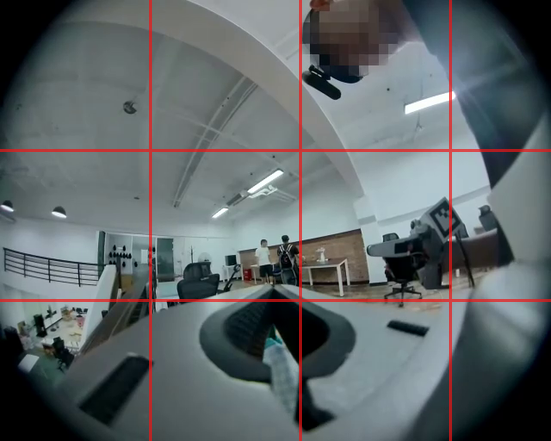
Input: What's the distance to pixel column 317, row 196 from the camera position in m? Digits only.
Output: 3.64
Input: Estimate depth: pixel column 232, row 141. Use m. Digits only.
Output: 2.30
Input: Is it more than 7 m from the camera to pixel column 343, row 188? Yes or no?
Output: No.
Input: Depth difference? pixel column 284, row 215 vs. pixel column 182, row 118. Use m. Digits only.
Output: 2.86
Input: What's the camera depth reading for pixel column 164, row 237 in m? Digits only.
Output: 4.16
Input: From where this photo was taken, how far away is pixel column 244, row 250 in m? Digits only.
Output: 5.52
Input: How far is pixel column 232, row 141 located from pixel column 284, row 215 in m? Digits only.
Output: 2.74
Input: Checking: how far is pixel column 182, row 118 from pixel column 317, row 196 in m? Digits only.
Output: 3.56
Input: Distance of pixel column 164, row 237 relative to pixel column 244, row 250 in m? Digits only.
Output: 3.32
